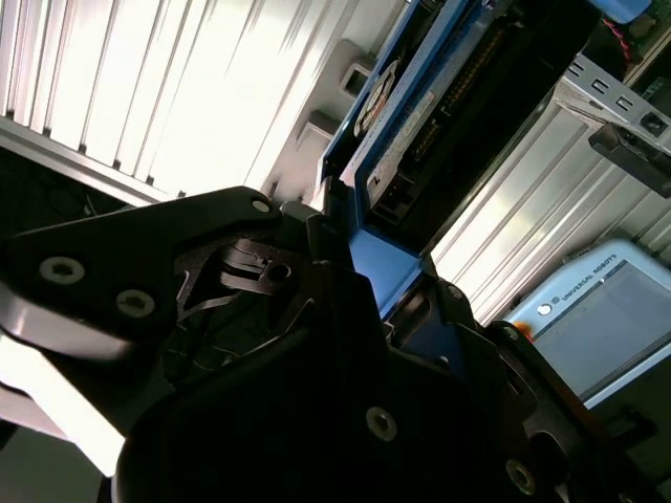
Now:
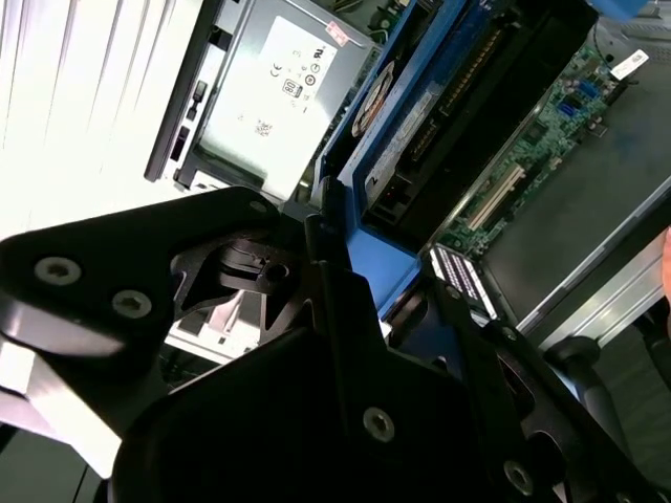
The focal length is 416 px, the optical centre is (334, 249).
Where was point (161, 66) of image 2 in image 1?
out of view
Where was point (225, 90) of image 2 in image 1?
out of view
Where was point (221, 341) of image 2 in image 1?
hidden
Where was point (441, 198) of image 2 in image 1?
moved
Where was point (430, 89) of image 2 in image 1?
moved
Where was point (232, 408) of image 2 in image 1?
on the gripper
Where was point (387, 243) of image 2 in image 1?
moved
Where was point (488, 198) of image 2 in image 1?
[649, 45]
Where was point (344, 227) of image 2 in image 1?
moved
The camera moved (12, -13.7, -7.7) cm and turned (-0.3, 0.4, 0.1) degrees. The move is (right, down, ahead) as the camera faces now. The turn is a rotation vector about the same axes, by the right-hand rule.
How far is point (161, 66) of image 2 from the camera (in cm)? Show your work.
In image 1: out of view, so can't triangulate
Estimated depth ≈ 41.8 cm
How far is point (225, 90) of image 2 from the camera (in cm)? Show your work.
In image 1: out of view, so can't triangulate
Estimated depth ≈ 27.7 cm
